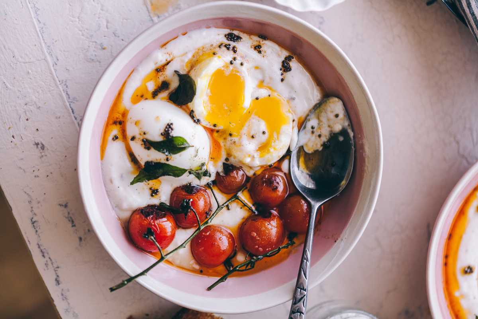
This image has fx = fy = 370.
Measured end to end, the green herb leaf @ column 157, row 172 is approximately 3.1cm.
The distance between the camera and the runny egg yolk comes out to 21.7cm.
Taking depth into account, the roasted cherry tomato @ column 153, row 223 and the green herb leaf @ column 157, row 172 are 2.9cm apart.
